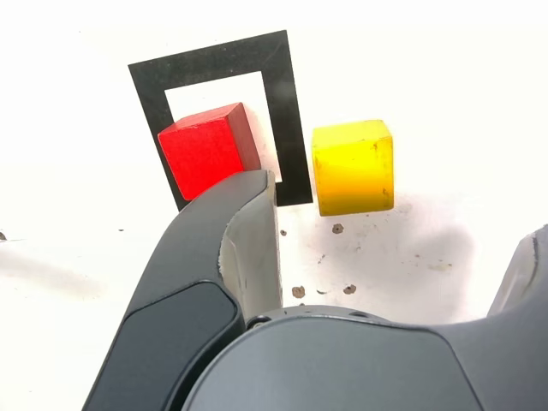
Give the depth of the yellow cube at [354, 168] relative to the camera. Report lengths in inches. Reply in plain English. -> The yellow cube at [354, 168] sits 6.7 in from the camera.
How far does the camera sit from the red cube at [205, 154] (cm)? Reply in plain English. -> Relative to the camera, the red cube at [205, 154] sits at a depth of 17.7 cm.
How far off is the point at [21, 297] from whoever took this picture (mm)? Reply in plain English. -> In this image, the depth of the point at [21, 297] is roughly 309 mm.
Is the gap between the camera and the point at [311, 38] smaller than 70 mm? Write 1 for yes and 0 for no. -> 0
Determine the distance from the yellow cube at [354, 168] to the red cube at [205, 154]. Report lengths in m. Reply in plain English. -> The distance of the yellow cube at [354, 168] from the red cube at [205, 154] is about 0.077 m.
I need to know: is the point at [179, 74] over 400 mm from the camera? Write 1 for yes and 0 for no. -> 0
